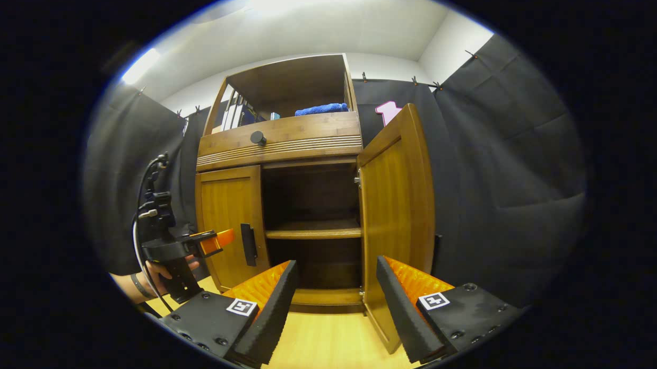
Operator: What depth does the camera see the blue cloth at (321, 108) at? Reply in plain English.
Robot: Close to 504 mm.
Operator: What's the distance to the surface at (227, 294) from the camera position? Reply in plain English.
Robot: Its depth is about 71 mm.
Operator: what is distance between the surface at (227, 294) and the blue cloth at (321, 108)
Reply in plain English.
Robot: I'd say 562 mm.
